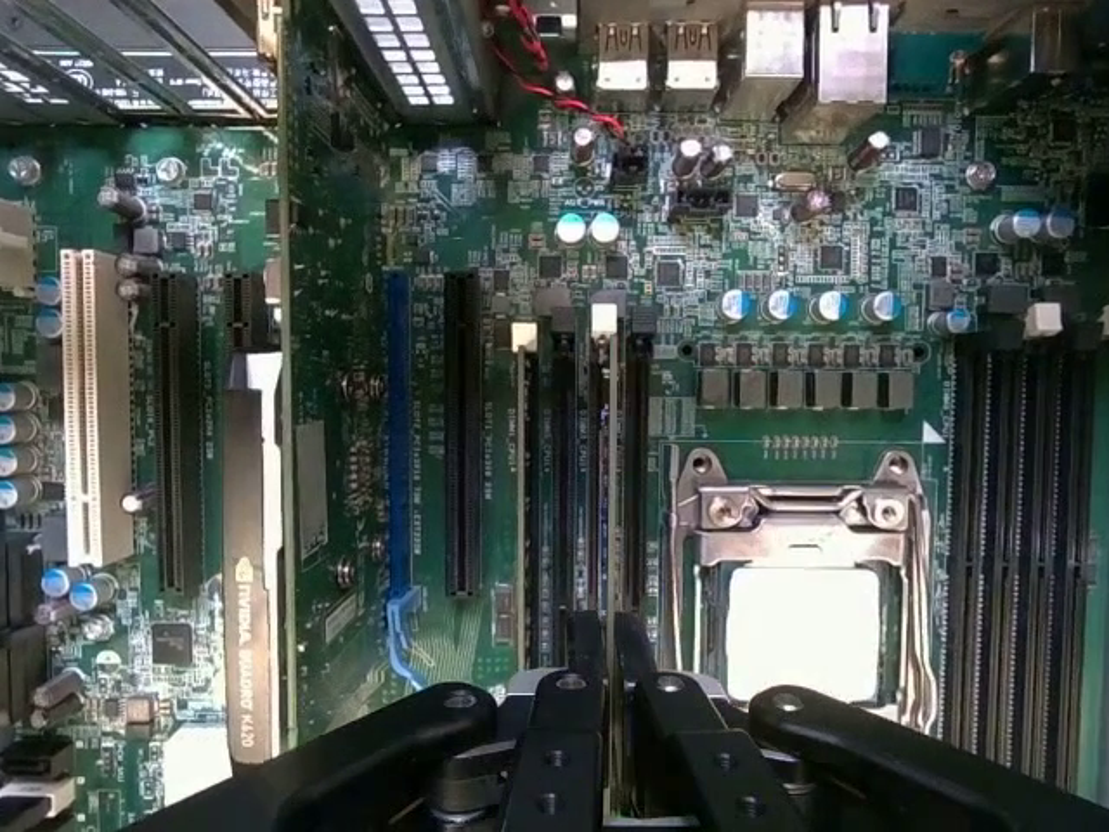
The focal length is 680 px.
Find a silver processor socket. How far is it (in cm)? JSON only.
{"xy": [803, 609], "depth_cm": 19.0}
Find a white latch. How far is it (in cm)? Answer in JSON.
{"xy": [607, 318], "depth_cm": 17.4}
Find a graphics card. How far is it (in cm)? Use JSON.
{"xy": [252, 555], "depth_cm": 12.7}
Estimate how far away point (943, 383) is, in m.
0.193
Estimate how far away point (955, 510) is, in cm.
19.4
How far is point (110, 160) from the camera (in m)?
0.193
